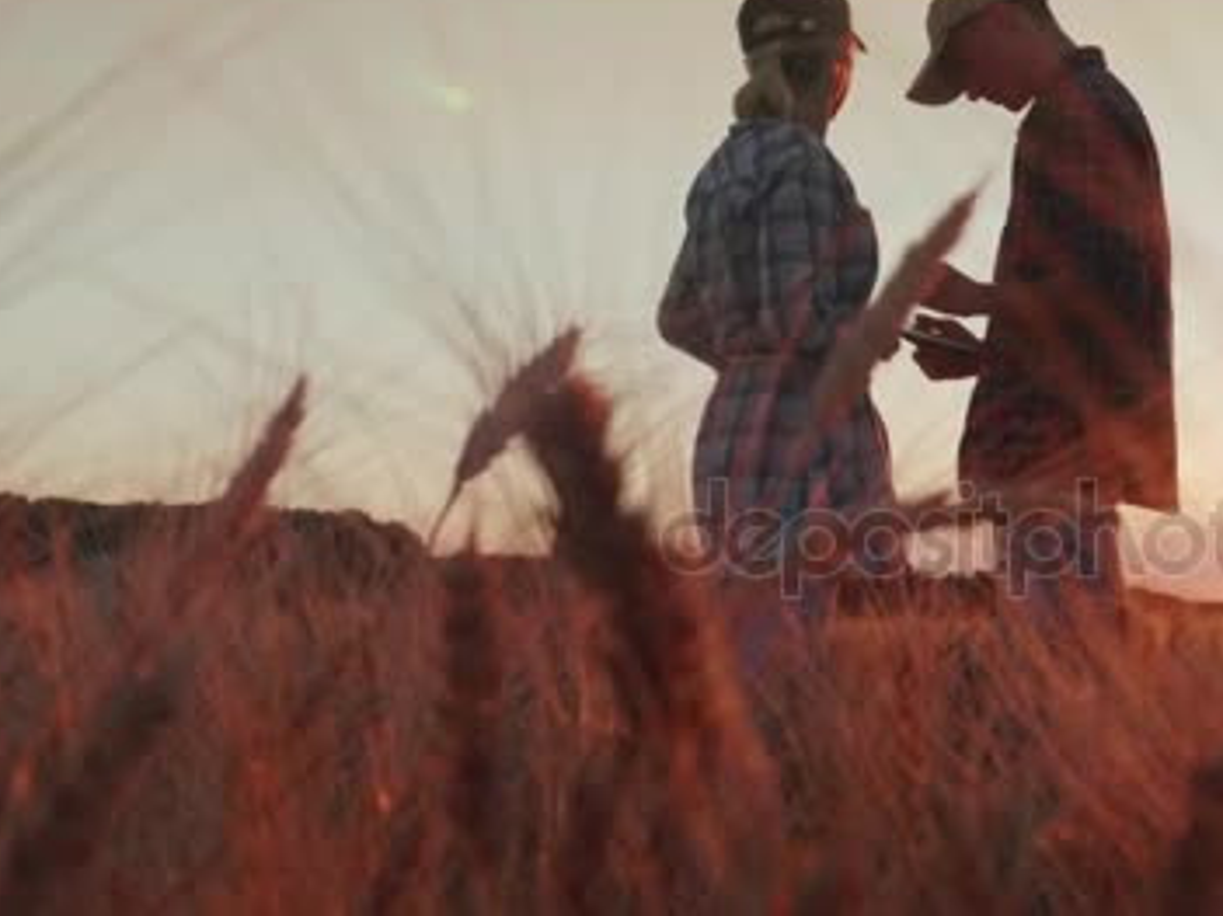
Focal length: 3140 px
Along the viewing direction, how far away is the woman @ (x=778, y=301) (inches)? 183.9 in
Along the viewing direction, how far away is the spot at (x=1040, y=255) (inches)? 199.6 in
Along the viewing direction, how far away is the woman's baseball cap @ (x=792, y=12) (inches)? 195.8 in
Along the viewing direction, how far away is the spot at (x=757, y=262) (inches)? 187.1 in
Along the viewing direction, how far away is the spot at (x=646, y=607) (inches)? 102.8 in
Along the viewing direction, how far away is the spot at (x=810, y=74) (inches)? 196.2 in
